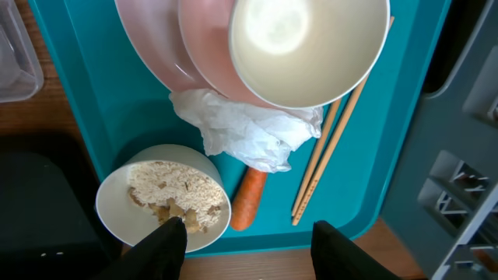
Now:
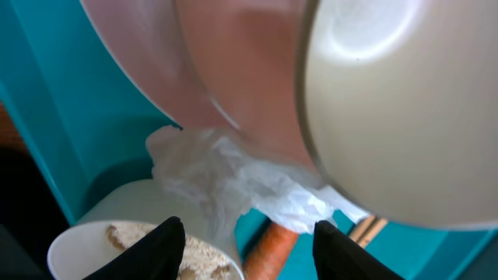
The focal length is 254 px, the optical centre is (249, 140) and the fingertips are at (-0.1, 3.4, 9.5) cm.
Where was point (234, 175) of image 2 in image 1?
[215, 116]
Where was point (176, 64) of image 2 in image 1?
[173, 55]
